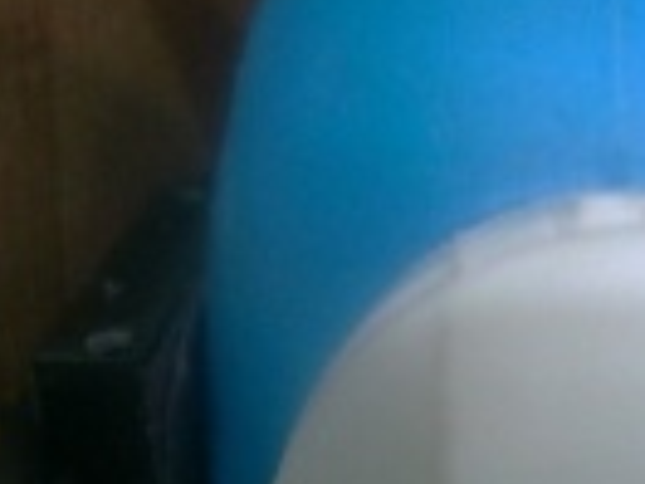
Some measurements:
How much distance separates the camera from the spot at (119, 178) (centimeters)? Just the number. 10.0
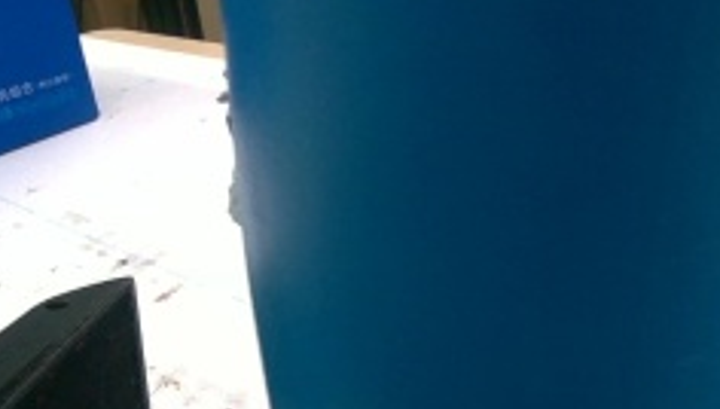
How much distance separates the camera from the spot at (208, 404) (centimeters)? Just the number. 17.6
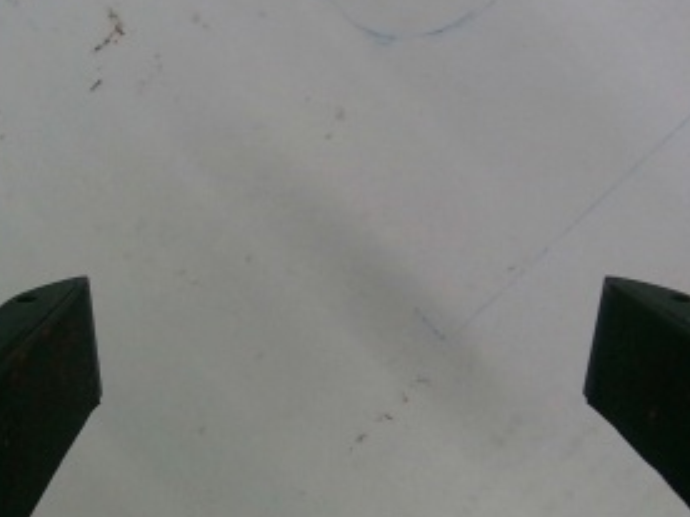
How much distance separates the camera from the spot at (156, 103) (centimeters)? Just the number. 18.3
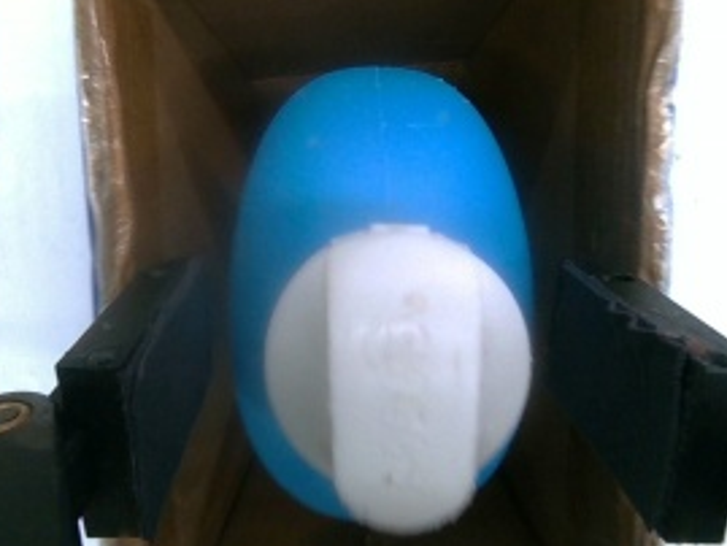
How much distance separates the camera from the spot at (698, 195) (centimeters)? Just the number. 26.7
